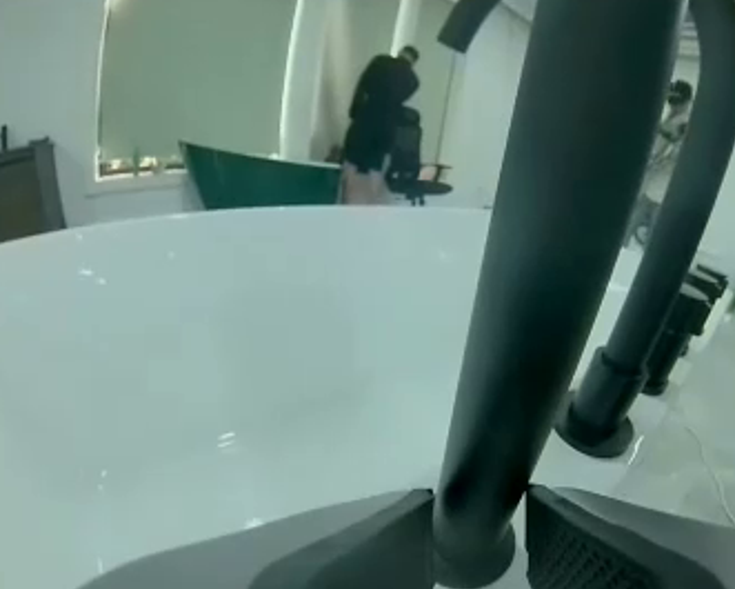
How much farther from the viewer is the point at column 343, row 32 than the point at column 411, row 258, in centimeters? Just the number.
207.5
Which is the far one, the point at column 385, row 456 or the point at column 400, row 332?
point at column 400, row 332
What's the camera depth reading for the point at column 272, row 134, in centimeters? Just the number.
317.3
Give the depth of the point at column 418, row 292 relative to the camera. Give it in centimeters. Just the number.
90.0
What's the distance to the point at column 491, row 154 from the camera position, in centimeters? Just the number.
409.8
